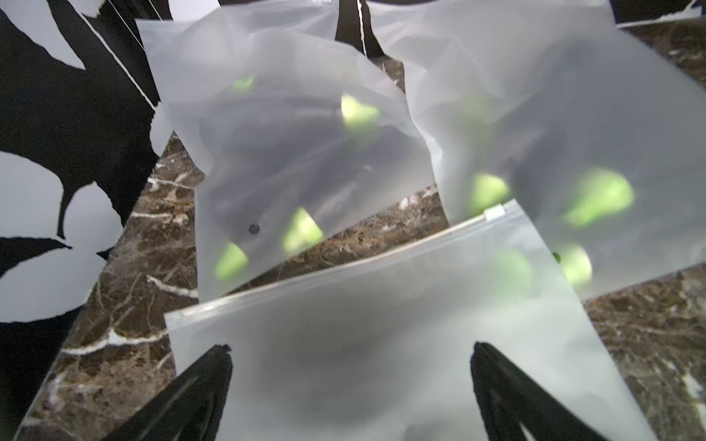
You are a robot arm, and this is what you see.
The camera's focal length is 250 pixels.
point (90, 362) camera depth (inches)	7
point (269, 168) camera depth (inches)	8
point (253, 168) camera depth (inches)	8
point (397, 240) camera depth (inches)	8
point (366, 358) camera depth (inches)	7
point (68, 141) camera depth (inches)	10
